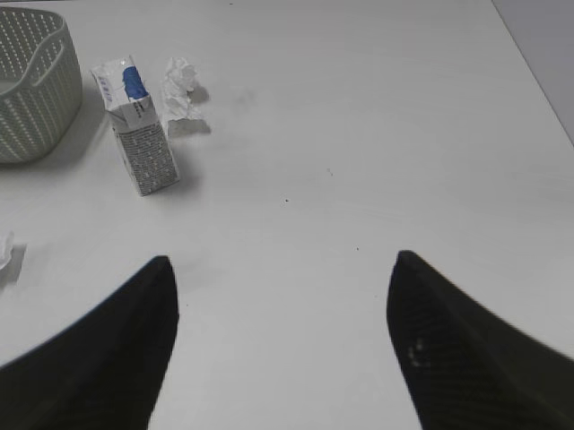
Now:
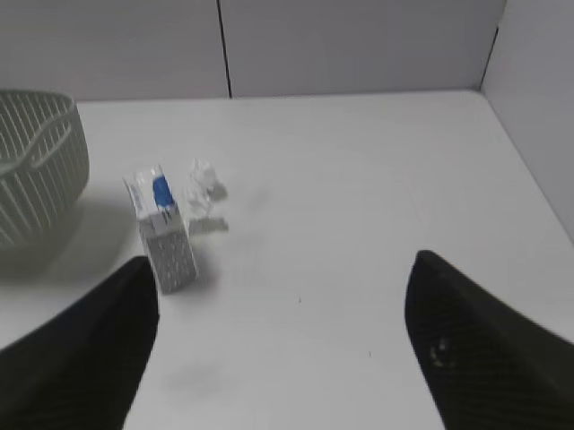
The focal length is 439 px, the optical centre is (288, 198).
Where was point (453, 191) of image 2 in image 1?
[447, 90]
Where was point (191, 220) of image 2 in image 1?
[170, 121]
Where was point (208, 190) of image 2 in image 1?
[188, 91]
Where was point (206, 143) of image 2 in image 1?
[184, 41]
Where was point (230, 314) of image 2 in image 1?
[213, 214]
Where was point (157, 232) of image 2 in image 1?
[130, 126]
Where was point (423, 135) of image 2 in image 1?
[419, 32]
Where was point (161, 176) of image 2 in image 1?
[132, 67]
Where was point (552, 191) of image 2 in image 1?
[550, 88]
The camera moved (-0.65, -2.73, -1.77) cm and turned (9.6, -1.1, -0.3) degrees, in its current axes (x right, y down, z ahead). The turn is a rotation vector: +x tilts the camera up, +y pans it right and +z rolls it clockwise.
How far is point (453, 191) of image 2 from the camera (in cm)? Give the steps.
In image 1: (447, 90)
Lens distortion: small
With the camera's turn undone = (447, 90) rotated by (-9.6, 1.1, 0.3) degrees = (453, 166)
Parallax in y = 166 − 191 = -25 px
Pixels from centre = 166 − 198 = -32 px
Depth = (focal length × move down − pixels from centre × move ahead) ÷ parallax = (439 × (-2.73) − (-32) × (-1.77)) ÷ (-25) = (-1198.47 − 56.64) ÷ (-25) = -1255.11 ÷ (-25) = 50.2 cm
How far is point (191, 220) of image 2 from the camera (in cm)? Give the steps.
In image 1: (170, 121)
Lens distortion: small
With the camera's turn undone = (170, 121) rotated by (-9.6, 1.1, 0.3) degrees = (181, 195)
Parallax in y = 195 − 220 = -25 px
Pixels from centre = 195 − 198 = -3 px
Depth = (focal length × move down − pixels from centre × move ahead) ÷ parallax = (439 × (-2.73) − (-3) × (-1.77)) ÷ (-25) = (-1198.47 − 5.31) ÷ (-25) = -1203.78 ÷ (-25) = 48.2 cm
